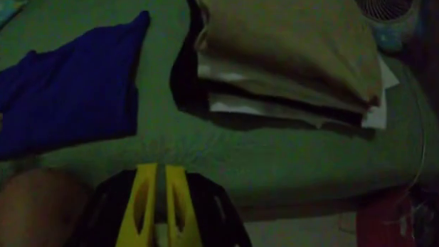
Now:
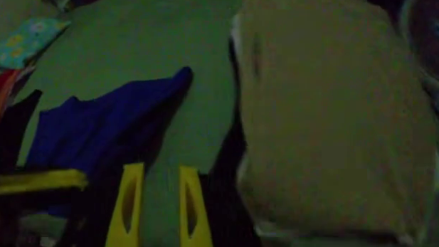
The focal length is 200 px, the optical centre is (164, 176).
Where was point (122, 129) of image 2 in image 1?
[83, 65]
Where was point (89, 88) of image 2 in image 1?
[48, 44]
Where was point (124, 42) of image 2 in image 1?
[83, 7]
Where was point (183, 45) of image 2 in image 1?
[140, 3]
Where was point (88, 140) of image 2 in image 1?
[47, 80]
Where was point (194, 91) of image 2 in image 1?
[152, 31]
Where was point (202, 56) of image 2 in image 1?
[159, 9]
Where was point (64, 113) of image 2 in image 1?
[22, 67]
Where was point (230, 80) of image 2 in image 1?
[185, 22]
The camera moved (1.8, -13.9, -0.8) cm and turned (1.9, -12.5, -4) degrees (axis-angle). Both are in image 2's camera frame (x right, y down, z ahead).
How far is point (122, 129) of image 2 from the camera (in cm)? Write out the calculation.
Match in image 1: (83, 65)
Lens distortion: too large to triangulate
Depth by eye ≈ 42.6 cm
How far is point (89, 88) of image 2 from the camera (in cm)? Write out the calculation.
Match in image 1: (48, 44)
Lens distortion: too large to triangulate
Depth by eye ≈ 57.5 cm
